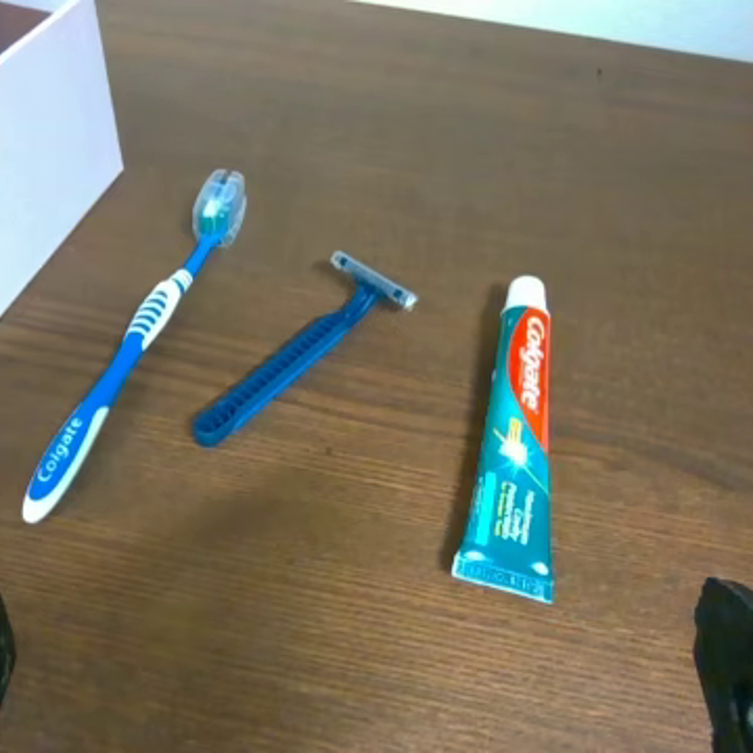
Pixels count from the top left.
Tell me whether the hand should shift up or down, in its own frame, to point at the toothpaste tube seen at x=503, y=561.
Down.
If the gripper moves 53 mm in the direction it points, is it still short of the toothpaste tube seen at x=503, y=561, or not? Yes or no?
Yes.
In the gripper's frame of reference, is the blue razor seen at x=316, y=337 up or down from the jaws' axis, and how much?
Down: 37 mm.
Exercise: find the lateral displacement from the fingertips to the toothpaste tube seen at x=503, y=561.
Right: 56 mm.
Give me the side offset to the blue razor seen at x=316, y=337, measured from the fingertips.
Left: 10 mm.
